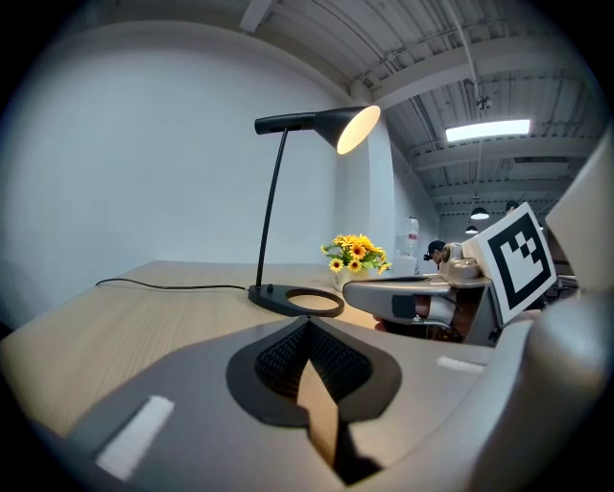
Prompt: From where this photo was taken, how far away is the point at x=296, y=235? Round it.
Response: 99 centimetres

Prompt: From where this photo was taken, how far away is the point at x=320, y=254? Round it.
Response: 113 centimetres

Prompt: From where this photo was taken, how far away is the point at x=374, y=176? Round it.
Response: 118 centimetres

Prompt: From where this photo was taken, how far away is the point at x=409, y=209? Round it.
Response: 262 centimetres

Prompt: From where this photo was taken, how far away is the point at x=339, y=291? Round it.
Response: 41 centimetres

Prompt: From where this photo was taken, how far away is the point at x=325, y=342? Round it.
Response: 8 centimetres

